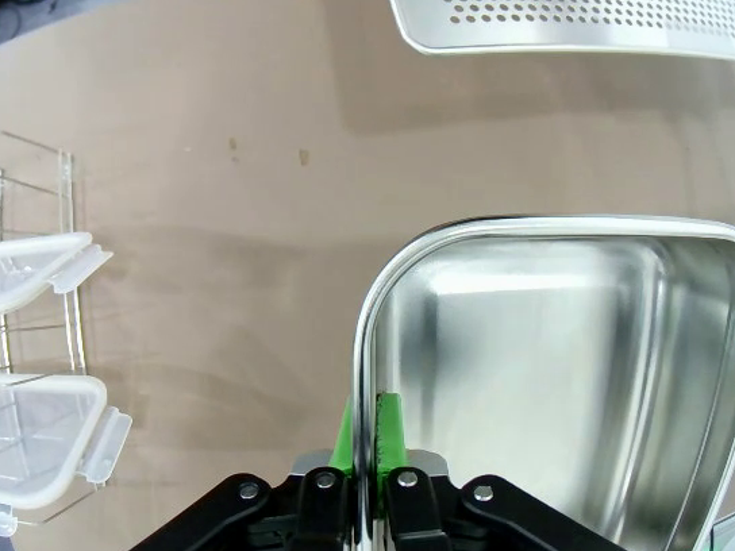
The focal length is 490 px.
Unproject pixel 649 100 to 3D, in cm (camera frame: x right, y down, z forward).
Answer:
(25.9, -16.2, 37.9)

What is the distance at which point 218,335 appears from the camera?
14.58 inches

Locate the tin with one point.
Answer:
(557, 368)

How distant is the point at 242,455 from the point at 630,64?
1.596 ft

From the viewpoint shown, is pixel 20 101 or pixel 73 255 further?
pixel 20 101

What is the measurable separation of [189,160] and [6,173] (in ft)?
0.648

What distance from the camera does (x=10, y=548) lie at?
1214mm

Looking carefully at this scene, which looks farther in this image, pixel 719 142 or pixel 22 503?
pixel 719 142

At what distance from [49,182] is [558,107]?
1.471ft

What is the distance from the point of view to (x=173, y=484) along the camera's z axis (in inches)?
14.53

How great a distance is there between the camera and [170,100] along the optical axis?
37.0 centimetres

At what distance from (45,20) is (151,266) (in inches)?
58.90

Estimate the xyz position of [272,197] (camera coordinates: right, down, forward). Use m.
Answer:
(-0.073, -0.060, 0.371)

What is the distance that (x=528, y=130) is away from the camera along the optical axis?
1.233 ft

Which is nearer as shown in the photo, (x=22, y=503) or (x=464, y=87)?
(x=22, y=503)

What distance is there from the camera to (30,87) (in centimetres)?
36.8

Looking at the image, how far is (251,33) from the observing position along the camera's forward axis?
372 millimetres

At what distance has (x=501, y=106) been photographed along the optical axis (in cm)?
37.5
